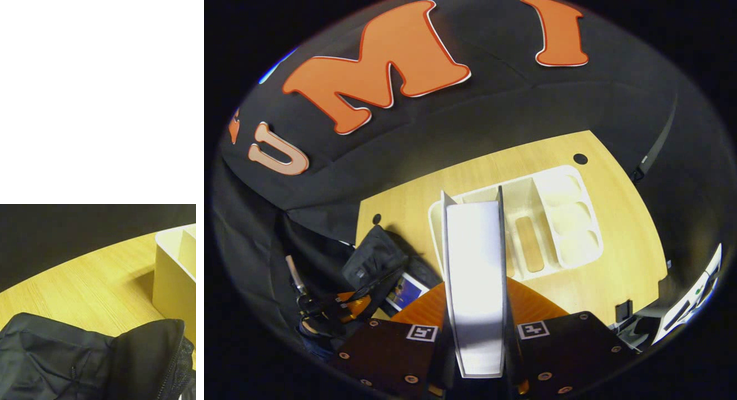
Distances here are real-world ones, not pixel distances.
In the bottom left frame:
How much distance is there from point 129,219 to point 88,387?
1.841 ft

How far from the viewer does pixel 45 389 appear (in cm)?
30.2

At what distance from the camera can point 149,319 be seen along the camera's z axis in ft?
1.46

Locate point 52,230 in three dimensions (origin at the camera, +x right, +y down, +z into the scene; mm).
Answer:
(-126, -221, 505)

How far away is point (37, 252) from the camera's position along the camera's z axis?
1.773ft

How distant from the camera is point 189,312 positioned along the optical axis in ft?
1.11

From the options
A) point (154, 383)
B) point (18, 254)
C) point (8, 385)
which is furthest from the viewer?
point (18, 254)

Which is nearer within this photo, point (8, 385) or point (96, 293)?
point (8, 385)

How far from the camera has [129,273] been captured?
563mm

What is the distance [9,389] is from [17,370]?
42 millimetres

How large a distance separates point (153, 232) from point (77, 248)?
11.96 inches

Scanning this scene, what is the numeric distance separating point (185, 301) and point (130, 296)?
0.597 ft

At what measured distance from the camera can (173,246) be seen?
1.283 feet

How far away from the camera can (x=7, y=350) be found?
333mm

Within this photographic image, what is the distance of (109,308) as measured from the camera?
48.3cm

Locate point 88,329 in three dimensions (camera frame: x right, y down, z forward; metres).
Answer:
(-0.021, 0.069, 0.449)

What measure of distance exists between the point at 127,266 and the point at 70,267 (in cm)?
17.4

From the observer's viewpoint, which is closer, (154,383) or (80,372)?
(154,383)

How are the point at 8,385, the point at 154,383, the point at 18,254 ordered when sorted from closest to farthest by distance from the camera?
the point at 154,383 < the point at 8,385 < the point at 18,254

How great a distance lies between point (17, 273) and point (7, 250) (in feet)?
0.33

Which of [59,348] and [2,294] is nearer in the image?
[59,348]

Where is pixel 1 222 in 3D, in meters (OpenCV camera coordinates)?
(-0.232, -0.221, 0.405)

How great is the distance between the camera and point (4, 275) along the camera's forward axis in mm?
541
